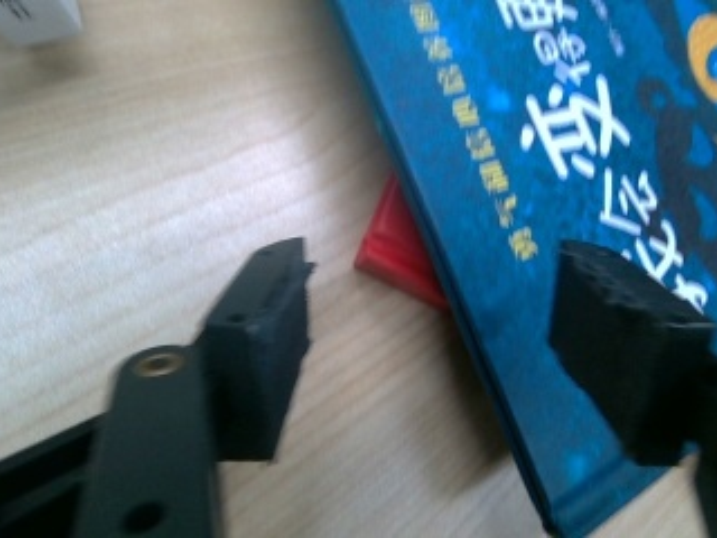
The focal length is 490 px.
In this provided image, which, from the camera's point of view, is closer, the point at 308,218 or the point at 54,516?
the point at 54,516

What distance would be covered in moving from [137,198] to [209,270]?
2.5cm

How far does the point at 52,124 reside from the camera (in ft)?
0.395

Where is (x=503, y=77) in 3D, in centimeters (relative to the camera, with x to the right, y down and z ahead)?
(4.5, -5.9, 14.8)

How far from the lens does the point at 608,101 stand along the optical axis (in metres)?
0.157

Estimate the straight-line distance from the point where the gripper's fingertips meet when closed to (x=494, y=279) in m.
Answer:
0.018

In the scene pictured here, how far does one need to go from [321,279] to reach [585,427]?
0.075 meters

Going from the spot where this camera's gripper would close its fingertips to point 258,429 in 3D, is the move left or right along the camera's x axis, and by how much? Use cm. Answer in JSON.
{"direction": "left", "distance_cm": 3.0}

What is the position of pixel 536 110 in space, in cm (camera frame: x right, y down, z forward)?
(5.5, -4.9, 14.8)

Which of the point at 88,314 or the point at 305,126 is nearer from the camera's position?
the point at 88,314

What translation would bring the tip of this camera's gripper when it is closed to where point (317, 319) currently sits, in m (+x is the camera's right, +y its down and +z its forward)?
(-0.026, 0.011, 0.019)

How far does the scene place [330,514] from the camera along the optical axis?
12.0 centimetres

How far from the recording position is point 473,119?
0.140m

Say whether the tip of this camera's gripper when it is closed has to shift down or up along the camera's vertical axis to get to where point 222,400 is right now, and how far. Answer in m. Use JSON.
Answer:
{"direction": "down", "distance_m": 0.017}

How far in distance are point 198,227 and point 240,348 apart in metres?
0.065

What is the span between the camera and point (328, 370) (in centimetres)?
12.8

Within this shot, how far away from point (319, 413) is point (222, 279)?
0.042m

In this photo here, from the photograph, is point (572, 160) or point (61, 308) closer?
point (61, 308)

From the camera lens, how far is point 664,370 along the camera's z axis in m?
0.067

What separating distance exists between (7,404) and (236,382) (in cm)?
6.6

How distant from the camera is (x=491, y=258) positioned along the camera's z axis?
0.390 feet

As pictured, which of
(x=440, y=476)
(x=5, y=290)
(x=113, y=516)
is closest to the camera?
(x=113, y=516)

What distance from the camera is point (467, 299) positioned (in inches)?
4.40

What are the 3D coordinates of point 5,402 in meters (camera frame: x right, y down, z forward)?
(-0.074, 0.028, 0.105)

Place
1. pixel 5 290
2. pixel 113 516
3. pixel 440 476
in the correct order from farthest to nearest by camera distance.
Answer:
pixel 440 476
pixel 5 290
pixel 113 516

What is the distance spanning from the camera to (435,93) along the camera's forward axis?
0.455 feet
